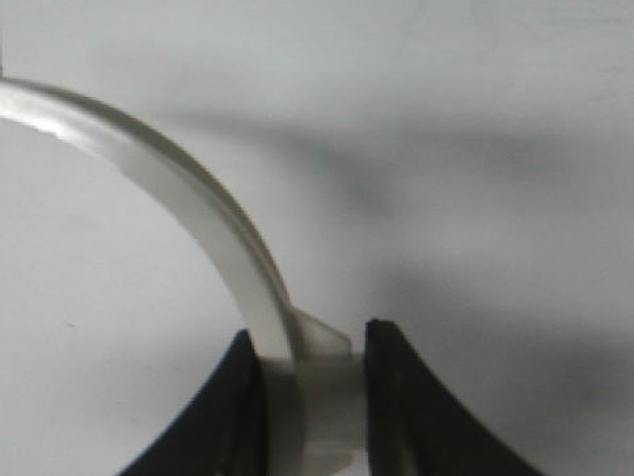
- depth to the point at [170, 285]: 195 millimeters
- distance from camera to the point at [337, 180]: 196 millimeters
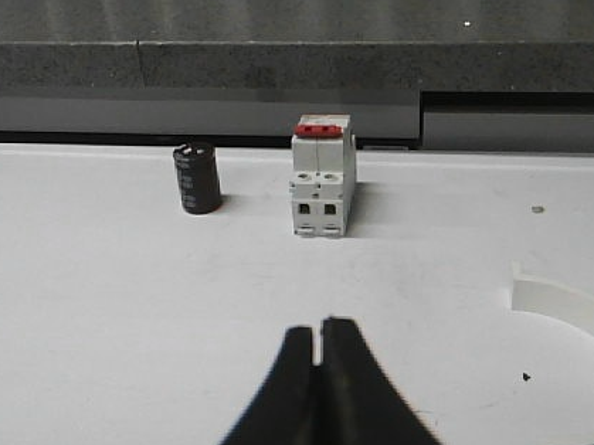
- depth to the point at [338, 221]: 465 millimeters
- distance from camera to the point at [297, 108]: 584 millimeters
